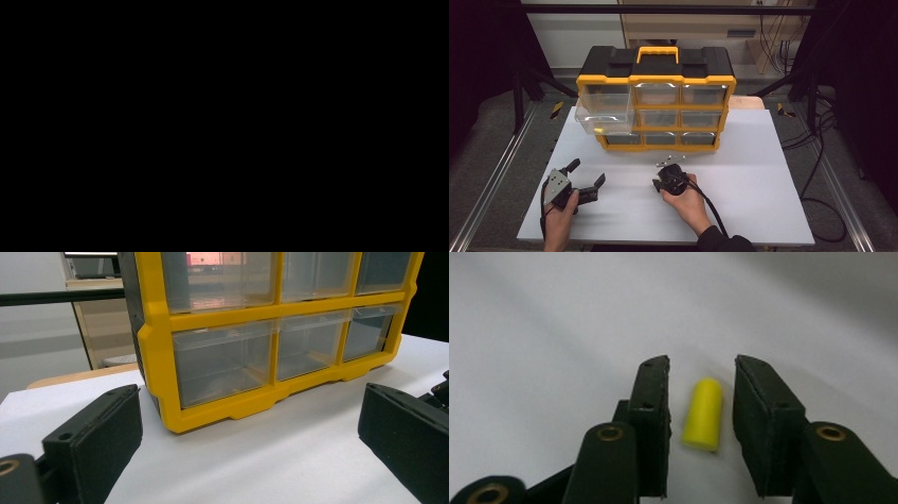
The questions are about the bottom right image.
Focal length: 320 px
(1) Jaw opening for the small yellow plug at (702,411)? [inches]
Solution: 0.5 in
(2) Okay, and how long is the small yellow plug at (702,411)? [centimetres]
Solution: 2.5 cm
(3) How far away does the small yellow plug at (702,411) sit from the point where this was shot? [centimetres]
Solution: 11.0 cm
